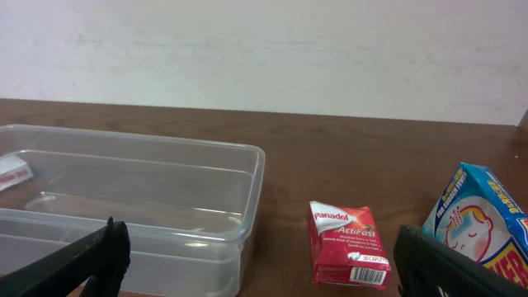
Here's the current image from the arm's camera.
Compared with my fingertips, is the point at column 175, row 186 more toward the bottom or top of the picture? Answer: top
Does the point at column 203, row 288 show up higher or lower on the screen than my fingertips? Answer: lower
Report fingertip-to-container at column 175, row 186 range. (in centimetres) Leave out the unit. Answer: 25.7
